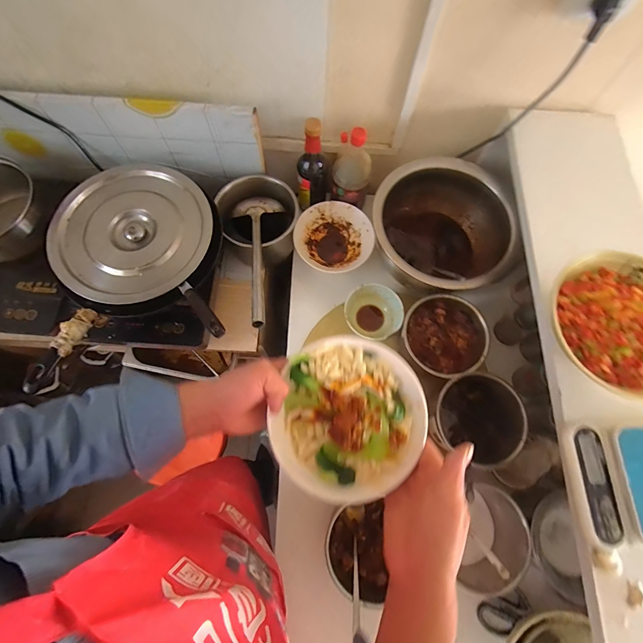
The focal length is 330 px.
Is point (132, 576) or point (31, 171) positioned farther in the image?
point (31, 171)

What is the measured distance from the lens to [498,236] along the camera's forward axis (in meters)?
0.709

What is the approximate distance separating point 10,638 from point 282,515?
58.1 cm

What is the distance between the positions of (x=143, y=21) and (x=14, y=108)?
0.279 m

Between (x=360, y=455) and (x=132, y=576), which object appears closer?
(x=132, y=576)

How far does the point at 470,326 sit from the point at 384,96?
45.3cm

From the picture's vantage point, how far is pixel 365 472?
1.193ft

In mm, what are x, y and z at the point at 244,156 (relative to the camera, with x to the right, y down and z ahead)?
(-157, -335, 673)

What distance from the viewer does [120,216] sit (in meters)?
0.614

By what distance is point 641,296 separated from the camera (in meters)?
0.401

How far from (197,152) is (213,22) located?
204mm

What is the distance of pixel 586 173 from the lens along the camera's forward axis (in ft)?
2.037

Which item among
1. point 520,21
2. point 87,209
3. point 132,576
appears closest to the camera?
point 132,576

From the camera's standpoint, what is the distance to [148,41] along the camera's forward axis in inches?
20.35

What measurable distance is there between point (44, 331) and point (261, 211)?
0.486 m

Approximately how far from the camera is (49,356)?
20.60 inches

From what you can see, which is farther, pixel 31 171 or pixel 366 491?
pixel 31 171

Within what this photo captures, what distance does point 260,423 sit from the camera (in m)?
0.387

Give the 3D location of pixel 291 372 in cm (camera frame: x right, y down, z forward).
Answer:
(-3.5, 5.9, 37.8)

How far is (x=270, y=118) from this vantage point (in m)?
0.633

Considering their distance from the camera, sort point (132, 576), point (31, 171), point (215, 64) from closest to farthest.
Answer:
point (132, 576) → point (215, 64) → point (31, 171)

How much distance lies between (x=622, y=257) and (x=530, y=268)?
0.388 feet

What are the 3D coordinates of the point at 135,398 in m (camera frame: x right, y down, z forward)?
(-0.192, 0.079, 0.340)
